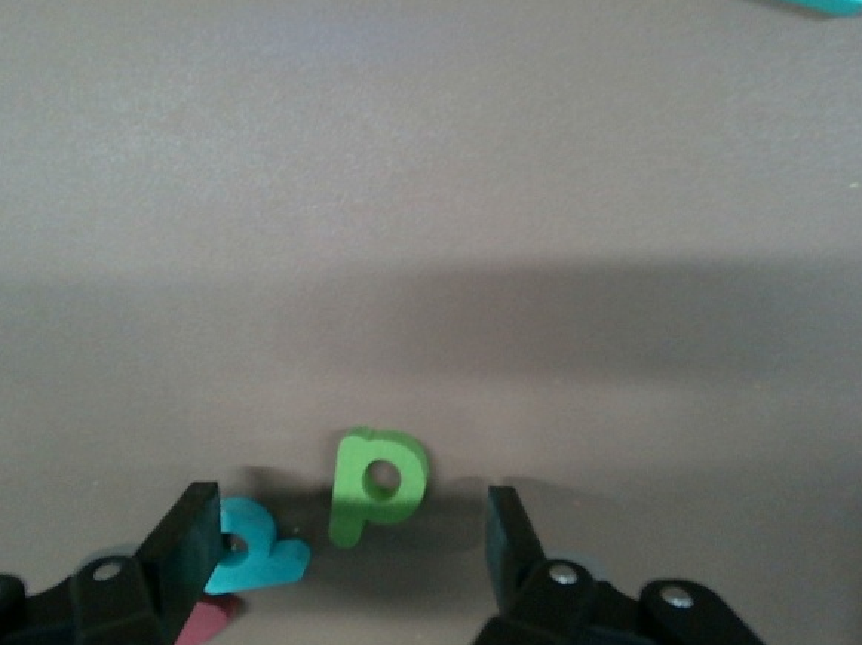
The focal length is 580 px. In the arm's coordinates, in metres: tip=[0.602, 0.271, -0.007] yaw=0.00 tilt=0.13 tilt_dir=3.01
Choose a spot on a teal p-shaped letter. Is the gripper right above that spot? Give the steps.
Teal p-shaped letter: at (255, 549)
Spot straight below the gripper: (357, 507)
Gap right in the image ≈ -0.027 m
Gap up in the image ≈ -0.010 m
Image right, in the arm's axes = (cos(yaw), sin(yaw)) = (cos(0.00), sin(0.00)) = (1.000, 0.000)
Image up, in the arm's axes = (-sin(yaw), cos(yaw)) = (0.000, 1.000)
Move = gap right × image right + gap up × image up = -0.027 × (1.000, 0.000) + (-0.010) × (0.000, 1.000) = (-0.027, -0.010) m
Goal = tip + move = (0.602, 0.271) + (-0.027, -0.010) = (0.575, 0.261) m
Distance to move = √((-0.027)² + (-0.010)²) = 0.029 m
Lined up (within 0.02 m)? 0.029 ≥ 0.02, so no
